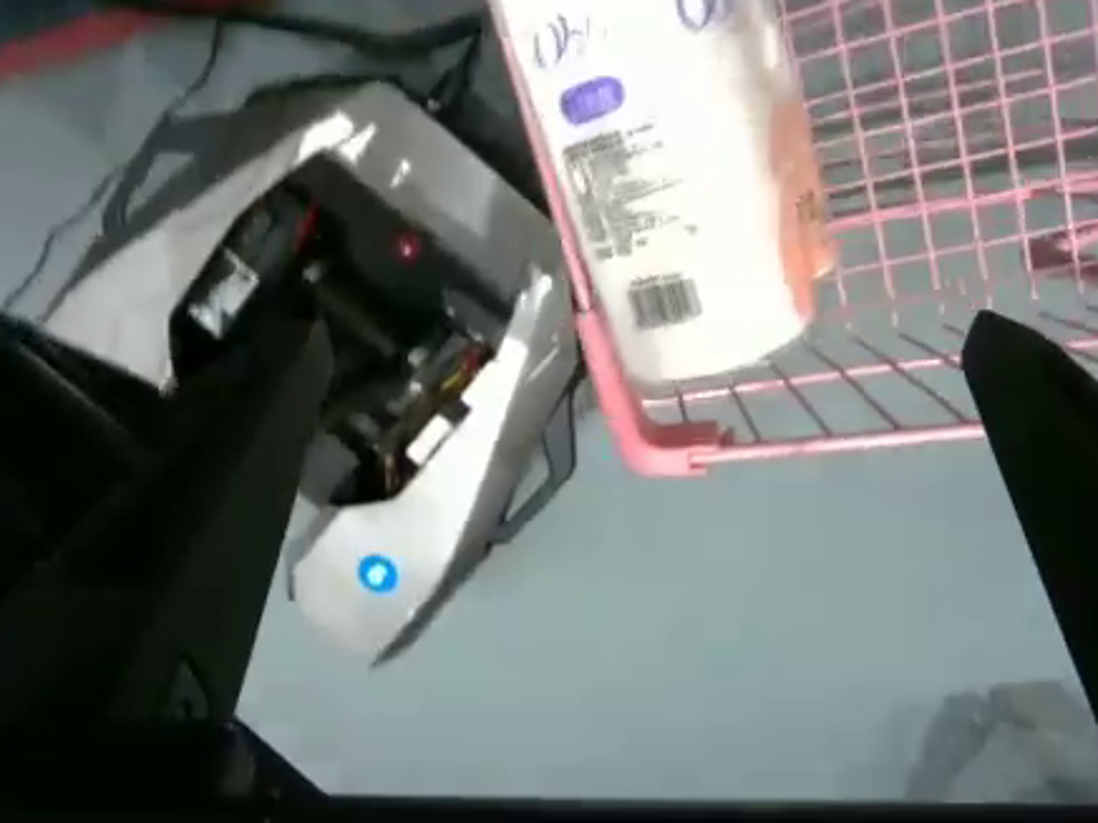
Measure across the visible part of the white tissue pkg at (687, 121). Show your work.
Physical size ≈ 10.3 cm
Endpoints: (546, 166), (796, 87)
Size in the image = √((796 − 546)² + (166 − 87)²) = 262 px
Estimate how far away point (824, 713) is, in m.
1.17
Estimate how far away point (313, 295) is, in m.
0.92
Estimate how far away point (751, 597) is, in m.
1.10
